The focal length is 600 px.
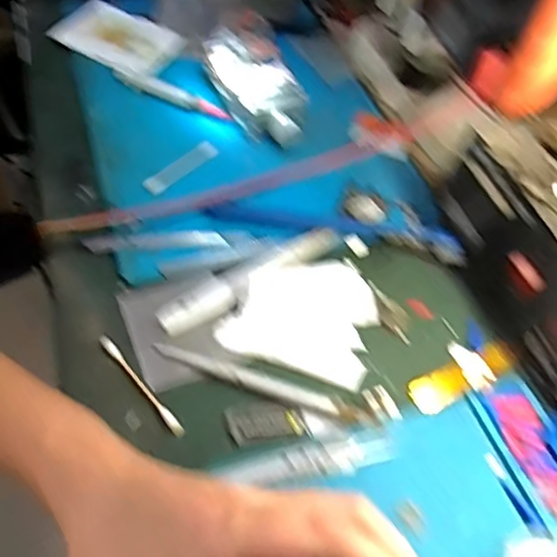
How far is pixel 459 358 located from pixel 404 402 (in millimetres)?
51

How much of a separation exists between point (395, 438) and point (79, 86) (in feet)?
1.21

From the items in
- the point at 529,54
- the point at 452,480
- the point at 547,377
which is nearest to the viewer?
the point at 529,54

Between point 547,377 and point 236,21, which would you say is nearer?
point 547,377

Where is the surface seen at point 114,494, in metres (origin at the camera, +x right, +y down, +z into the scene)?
(-0.070, 0.091, 0.258)

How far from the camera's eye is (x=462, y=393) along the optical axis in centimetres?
39.2

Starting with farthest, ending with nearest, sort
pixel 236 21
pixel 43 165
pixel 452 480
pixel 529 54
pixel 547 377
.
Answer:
pixel 236 21
pixel 43 165
pixel 547 377
pixel 452 480
pixel 529 54

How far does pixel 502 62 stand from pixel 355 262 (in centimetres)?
17.1

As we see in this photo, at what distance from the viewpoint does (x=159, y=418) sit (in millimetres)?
353

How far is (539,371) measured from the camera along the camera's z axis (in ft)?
1.31

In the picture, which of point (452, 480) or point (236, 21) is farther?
point (236, 21)

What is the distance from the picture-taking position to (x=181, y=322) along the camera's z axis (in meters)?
0.39

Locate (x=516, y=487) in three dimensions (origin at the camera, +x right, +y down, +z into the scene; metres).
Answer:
(0.129, 0.113, 0.359)

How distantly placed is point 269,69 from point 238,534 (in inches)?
15.33

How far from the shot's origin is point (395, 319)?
0.42 metres

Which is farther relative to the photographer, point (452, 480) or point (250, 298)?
point (250, 298)

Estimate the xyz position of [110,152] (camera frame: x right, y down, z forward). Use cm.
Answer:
(-13.2, -10.0, 45.7)

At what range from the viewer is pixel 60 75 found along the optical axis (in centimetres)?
49.5

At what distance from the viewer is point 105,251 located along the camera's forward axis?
41.0cm

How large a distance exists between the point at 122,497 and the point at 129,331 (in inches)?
5.59

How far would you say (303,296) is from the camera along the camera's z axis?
16.11 inches

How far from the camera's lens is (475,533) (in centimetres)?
33.9

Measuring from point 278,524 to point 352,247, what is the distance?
24.6 cm
